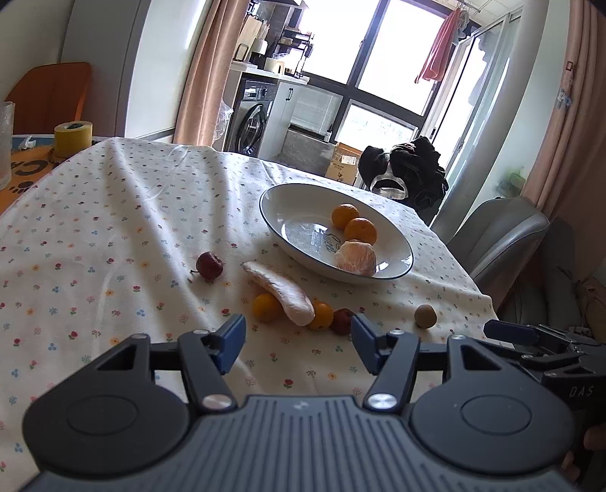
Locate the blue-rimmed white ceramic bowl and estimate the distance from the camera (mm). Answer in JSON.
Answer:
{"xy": [288, 197], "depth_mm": 390}

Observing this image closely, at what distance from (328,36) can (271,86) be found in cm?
118.5

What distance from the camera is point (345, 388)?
0.207 metres

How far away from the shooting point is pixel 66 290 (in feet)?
0.593

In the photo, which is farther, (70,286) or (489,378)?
(70,286)

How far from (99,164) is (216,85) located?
39.22 inches

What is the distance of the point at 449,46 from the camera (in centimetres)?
148.1

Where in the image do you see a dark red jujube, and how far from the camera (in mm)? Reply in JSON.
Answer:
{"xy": [343, 321], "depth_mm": 250}

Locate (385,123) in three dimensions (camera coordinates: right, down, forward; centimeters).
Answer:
(88.2, -132.6, 259.1)

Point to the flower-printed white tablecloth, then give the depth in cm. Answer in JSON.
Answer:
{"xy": [114, 227], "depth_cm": 26.4}

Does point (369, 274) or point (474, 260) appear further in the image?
point (474, 260)

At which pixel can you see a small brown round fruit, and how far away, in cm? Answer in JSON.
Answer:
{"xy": [425, 316], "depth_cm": 29.1}

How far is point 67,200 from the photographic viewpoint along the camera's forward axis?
0.264 m

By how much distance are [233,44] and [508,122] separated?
1.350 m

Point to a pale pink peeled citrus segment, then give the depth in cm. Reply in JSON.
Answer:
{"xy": [278, 288], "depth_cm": 23.2}

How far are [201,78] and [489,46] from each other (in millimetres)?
2089

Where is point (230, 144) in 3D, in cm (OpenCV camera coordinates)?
(-44.5, -69.7, 169.4)

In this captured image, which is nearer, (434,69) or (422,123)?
(434,69)

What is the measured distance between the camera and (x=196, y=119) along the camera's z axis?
1125mm

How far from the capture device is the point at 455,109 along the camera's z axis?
172.3 cm

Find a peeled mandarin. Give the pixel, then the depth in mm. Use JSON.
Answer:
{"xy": [355, 258], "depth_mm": 289}

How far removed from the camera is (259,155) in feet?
7.605

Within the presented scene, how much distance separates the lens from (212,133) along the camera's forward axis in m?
1.278
